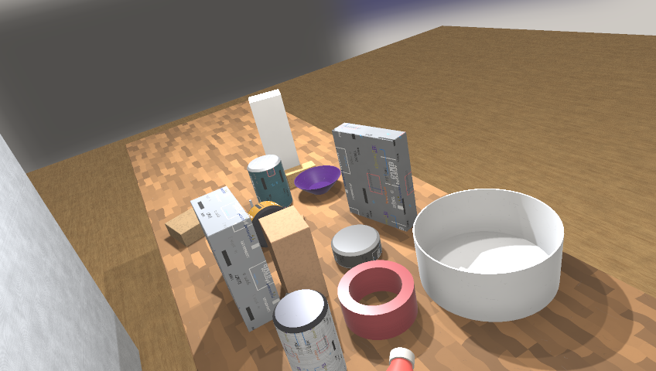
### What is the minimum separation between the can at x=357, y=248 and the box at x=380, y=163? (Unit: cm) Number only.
4.9

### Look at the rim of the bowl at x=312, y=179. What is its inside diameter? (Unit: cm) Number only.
10.5

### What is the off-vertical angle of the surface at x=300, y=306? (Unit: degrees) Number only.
90

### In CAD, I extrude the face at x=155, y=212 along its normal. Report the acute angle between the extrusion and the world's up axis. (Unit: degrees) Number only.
0

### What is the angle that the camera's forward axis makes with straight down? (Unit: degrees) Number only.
61

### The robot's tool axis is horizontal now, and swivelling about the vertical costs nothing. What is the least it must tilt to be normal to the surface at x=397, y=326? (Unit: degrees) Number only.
0

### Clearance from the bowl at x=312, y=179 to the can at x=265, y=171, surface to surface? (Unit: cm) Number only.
1.4

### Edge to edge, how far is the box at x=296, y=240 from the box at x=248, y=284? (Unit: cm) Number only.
1.4

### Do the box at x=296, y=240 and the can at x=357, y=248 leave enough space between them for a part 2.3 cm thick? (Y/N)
Y

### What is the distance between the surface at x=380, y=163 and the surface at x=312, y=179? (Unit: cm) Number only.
29.0

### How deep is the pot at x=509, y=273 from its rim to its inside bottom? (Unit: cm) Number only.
8.3

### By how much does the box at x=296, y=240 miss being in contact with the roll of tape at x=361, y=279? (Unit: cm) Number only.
3.5

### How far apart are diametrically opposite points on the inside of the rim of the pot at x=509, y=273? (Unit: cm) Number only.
19.5

